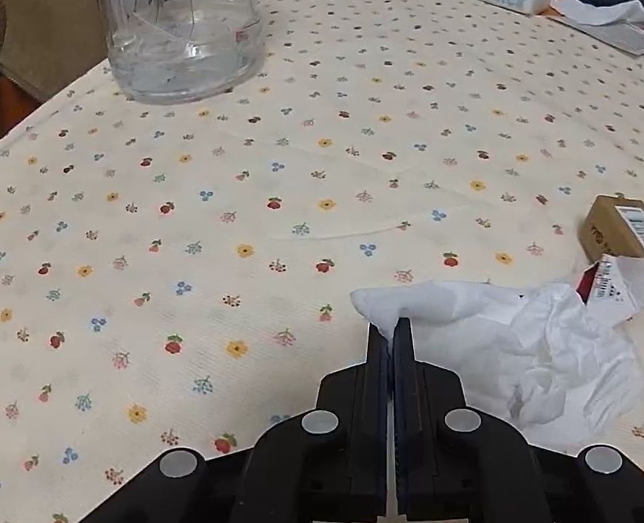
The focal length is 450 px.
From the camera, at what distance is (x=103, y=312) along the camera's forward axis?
0.182 m

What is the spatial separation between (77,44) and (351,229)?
1.365ft

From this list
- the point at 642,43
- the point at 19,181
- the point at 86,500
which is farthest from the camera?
the point at 642,43

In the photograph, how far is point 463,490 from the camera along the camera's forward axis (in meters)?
0.067

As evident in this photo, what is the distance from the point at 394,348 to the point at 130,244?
15.1 centimetres

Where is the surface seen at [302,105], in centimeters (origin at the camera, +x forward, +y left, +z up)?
(28.1, 1.4, 10.0)

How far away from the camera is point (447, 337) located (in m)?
0.131

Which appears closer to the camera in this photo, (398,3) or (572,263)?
(572,263)

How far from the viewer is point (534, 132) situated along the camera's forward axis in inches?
10.38

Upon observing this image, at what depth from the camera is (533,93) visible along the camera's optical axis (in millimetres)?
297

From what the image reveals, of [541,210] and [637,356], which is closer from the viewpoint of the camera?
[637,356]

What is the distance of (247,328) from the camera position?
0.179 meters

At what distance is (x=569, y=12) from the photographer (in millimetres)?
449

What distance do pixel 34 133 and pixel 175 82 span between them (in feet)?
0.373

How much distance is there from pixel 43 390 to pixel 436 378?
0.157 metres

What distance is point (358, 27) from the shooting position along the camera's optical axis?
14.71 inches

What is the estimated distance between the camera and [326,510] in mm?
70

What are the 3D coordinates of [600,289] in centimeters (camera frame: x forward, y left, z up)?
(16.1, -11.3, -1.4)

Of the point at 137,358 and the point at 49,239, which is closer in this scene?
the point at 137,358

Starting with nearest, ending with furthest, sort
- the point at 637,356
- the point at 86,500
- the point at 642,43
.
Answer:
the point at 86,500, the point at 637,356, the point at 642,43

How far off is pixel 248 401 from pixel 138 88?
0.235 m

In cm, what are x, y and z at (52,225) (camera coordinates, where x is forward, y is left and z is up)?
(21.6, 14.8, 1.6)

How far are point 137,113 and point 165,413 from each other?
0.215 meters
